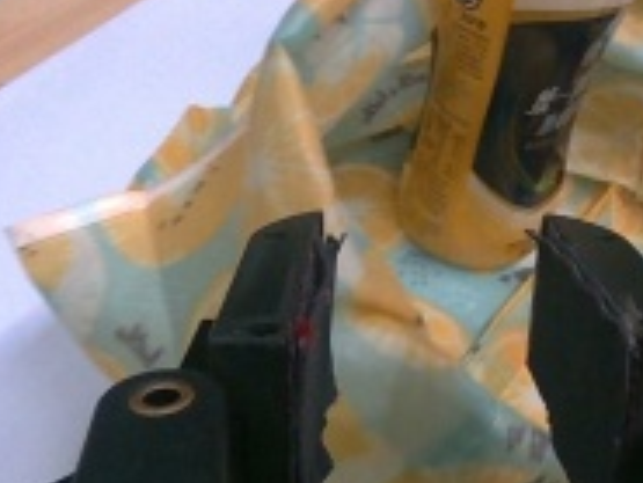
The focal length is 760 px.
### Guess how far point (x=345, y=165) is from the lens. Answer in mm. Leave out the unit.
309

### camera to point (x=147, y=408) distance pls
Answer in mm. Leave out the unit.
73

### Depth estimate for point (x=255, y=175), please. Answer in mm. Leave out the unit.
149

